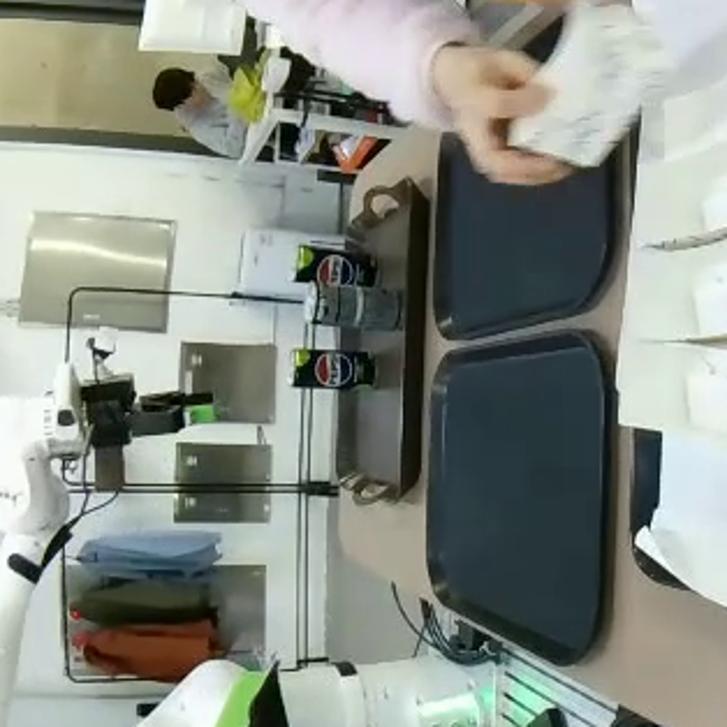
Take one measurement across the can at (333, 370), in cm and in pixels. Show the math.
Physical span ≈ 10.9 cm
Endpoints: (292, 370), (373, 370)
Span in the image = 373 − 292 = 81 px
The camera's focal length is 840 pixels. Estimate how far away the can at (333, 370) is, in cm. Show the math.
Distance = focal length × physical span ÷ span in the image = 840 × 10.9 ÷ 81 = 113.0 cm
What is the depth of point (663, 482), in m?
0.527
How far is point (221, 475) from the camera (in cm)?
395.7
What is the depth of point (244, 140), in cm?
314.4
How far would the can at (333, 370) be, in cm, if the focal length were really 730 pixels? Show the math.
Distance = focal length × physical span ÷ span in the image = 730 × 10.9 ÷ 81 = 98.2 cm
